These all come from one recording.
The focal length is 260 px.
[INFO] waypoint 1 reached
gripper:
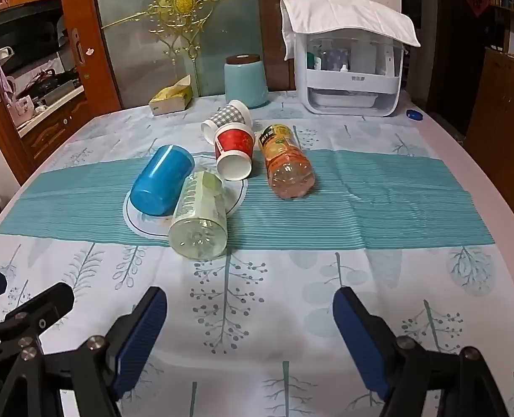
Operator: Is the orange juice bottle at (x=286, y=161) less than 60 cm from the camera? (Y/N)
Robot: Y
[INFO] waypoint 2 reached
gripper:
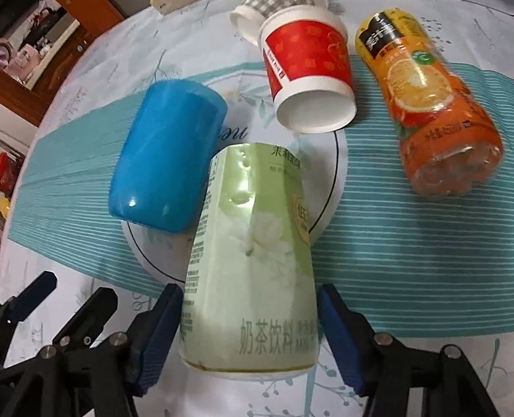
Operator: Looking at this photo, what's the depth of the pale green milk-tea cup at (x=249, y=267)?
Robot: 9.9 cm
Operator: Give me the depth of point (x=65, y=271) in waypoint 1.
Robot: 28.5 cm
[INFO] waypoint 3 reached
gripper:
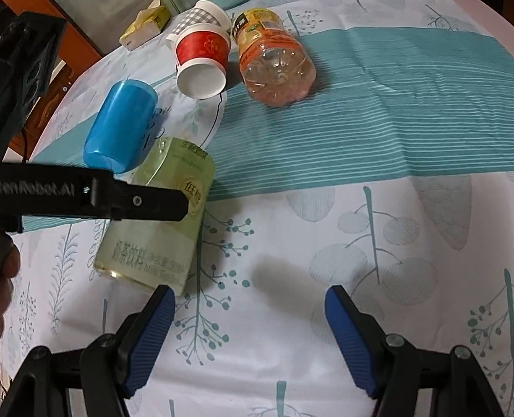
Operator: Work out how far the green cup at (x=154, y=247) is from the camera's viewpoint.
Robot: 14.3 cm
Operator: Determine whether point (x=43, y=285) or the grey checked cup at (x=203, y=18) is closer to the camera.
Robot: Point (x=43, y=285)
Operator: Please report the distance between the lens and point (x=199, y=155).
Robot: 17.1 cm
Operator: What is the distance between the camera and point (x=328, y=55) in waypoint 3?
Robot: 23.9 cm
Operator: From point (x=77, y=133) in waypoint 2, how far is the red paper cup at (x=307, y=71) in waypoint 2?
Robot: 36.0 cm
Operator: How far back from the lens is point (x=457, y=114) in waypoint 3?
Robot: 16.2 cm
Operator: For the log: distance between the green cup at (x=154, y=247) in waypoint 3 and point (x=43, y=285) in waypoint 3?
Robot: 26.9 cm
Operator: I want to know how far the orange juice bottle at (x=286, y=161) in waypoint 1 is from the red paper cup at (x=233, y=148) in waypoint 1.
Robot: 9.2 cm
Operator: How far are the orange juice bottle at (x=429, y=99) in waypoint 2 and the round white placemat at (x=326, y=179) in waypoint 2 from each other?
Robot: 8.6 cm
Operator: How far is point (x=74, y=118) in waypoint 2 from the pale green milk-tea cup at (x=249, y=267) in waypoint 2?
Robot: 43.7 cm
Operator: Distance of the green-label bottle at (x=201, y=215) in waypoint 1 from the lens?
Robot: 25.7 cm
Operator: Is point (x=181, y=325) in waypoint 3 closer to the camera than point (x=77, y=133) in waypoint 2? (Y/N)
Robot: Y
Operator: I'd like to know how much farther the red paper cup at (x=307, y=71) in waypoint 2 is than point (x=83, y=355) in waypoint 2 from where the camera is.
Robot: 7.0 cm
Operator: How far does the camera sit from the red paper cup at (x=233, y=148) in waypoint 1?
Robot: 37.3 cm
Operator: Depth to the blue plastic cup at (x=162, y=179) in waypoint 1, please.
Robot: 33.7 cm
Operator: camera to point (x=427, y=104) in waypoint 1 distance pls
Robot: 234.5 cm
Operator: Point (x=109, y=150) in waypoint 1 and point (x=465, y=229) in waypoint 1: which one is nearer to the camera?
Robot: Point (x=465, y=229) in waypoint 1
